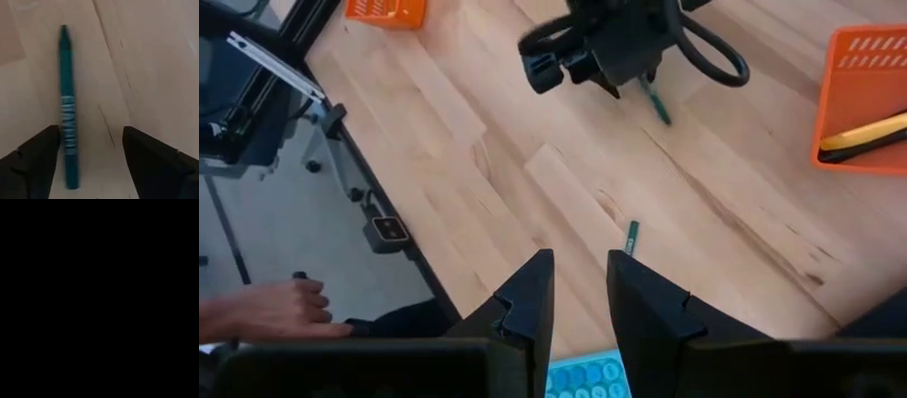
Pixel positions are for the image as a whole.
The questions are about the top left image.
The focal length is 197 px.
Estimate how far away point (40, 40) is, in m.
0.10
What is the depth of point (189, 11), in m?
0.11
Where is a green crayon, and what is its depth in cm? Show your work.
Location: (67, 107)
Opposite edges: (64, 25), (73, 189)
Size in the image = √((73 − 64)² + (189 − 25)²) = 164 px
Real size ≈ 8.6 cm
Distance from the camera = focal length × real size ÷ size in the image = 197 × 8.6 ÷ 164 = 10.3 cm
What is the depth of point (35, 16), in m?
0.10
